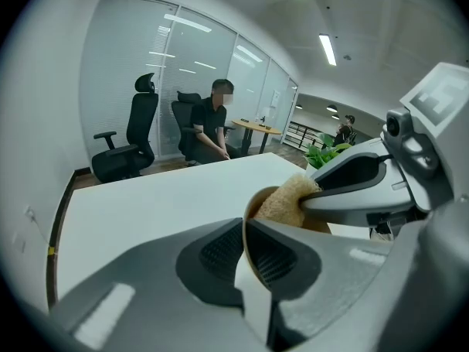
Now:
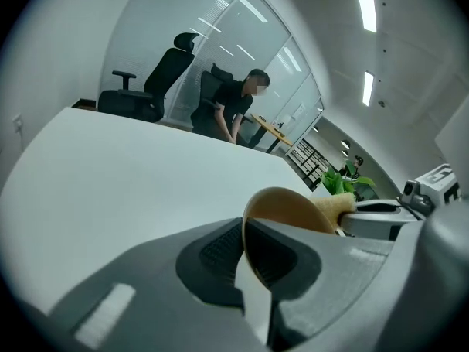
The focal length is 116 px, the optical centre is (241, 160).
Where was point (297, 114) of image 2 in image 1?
[275, 102]
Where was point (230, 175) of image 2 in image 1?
[220, 191]
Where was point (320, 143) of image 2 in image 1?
[309, 118]
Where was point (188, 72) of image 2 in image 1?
[160, 106]
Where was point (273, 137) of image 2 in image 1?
[261, 133]
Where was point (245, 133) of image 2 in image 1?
[234, 140]
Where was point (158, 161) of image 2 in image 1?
[160, 204]
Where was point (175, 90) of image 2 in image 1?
[155, 127]
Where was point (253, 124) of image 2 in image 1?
[237, 130]
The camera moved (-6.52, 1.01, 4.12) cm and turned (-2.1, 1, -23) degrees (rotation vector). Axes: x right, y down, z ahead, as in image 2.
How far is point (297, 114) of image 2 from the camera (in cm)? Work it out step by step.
Match in image 1: (275, 102)
Lens distortion: too large to triangulate
Estimated depth: about 292.3 cm
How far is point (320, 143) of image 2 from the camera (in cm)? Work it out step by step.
Match in image 1: (309, 118)
Lens distortion: too large to triangulate
Estimated depth: about 414.1 cm
